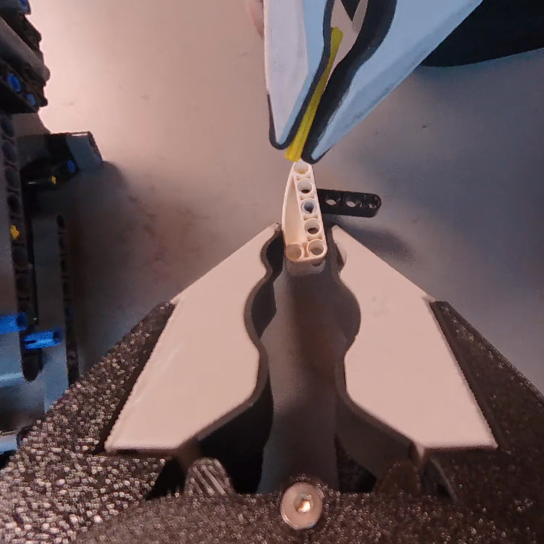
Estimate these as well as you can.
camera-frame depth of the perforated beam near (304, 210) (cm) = 13.4
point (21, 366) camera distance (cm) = 11.2
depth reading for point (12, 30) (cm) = 11.6
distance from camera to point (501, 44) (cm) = 16.8
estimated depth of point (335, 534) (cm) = 4.9
